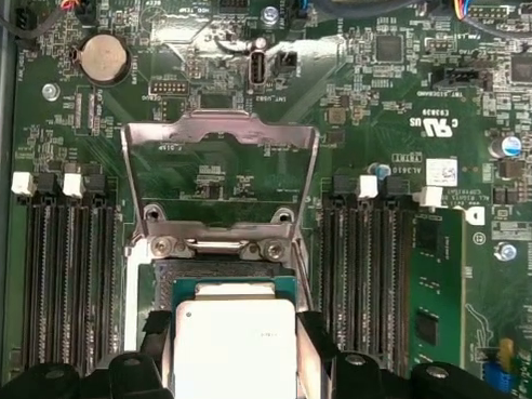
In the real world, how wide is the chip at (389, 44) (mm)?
I'd put it at 12mm.

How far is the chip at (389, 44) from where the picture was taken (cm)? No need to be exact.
I'd estimate 18cm.

